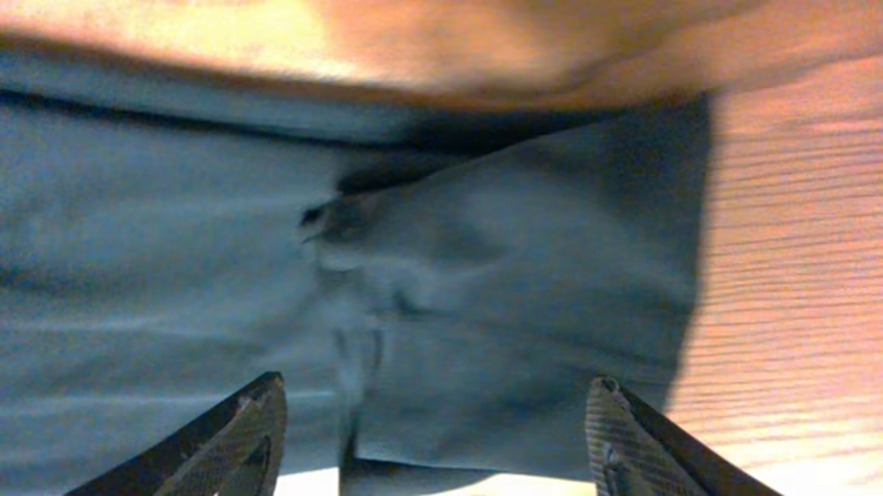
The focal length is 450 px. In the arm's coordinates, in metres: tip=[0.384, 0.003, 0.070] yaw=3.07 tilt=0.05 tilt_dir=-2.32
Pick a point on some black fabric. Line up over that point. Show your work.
Black fabric: at (431, 259)
Spot straight below the gripper: (432, 274)
Error right in the picture ~ 0.000 m
Error up in the picture ~ 0.006 m
Picture right, in the arm's axes = (cos(yaw), sin(yaw)) = (cos(3.07), sin(3.07)) = (-0.997, 0.072)
Picture up, in the arm's axes = (-sin(yaw), cos(yaw)) = (-0.072, -0.997)
Move = error right * picture right + error up * picture up = 0.000 * (-0.997, 0.072) + 0.006 * (-0.072, -0.997) = (0.000, -0.006) m
Target = tip + move = (0.384, 0.003) + (0.000, -0.006) = (0.384, -0.003) m
Distance to move = sqrt(0.000**2 + (-0.006)**2) = 0.006 m
Lined up to begin with (within 0.02 m)? 0.006 < 0.02, so yes
